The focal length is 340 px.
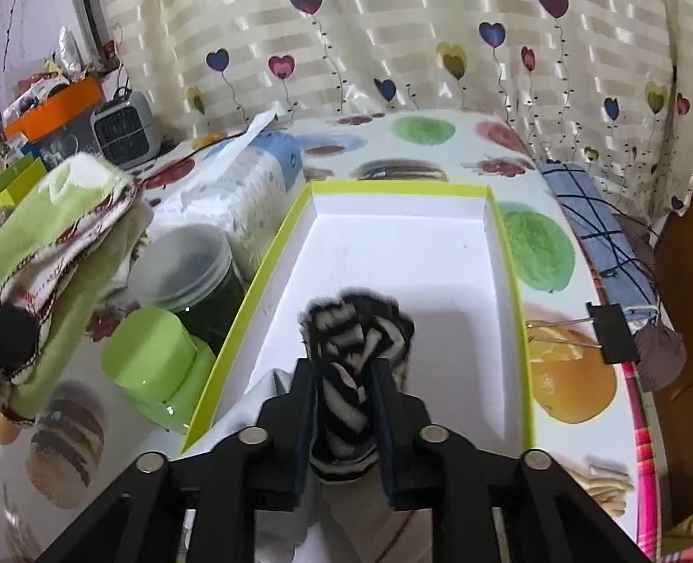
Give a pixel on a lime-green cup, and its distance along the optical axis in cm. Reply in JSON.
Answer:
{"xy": [158, 361], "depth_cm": 13.5}

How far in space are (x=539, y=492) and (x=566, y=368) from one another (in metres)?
0.143

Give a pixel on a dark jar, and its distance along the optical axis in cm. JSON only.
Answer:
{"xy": [192, 272], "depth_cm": 17.7}

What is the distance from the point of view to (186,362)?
146 mm

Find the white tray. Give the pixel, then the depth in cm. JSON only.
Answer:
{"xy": [500, 267], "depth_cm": 20.4}

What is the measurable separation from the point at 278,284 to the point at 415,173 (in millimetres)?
192

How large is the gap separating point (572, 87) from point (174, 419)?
2.529ft

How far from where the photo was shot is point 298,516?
4.32 inches

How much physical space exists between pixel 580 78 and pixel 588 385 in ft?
2.055

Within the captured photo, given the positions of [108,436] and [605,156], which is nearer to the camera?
[108,436]

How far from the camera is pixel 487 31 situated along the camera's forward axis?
0.409m

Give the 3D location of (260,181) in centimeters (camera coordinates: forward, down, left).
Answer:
(24.2, -7.5, 6.4)

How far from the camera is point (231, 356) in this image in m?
0.175

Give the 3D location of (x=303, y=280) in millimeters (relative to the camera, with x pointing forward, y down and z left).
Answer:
(241, -1, 30)

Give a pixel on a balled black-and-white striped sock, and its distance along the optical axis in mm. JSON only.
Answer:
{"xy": [353, 350], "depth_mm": 113}

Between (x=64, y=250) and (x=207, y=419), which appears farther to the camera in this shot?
(x=207, y=419)

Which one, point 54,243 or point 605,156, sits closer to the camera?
point 54,243

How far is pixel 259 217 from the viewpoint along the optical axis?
24.0 centimetres

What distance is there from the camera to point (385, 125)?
1.414 feet

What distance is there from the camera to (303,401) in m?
0.093

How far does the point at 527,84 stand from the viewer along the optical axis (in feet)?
1.612
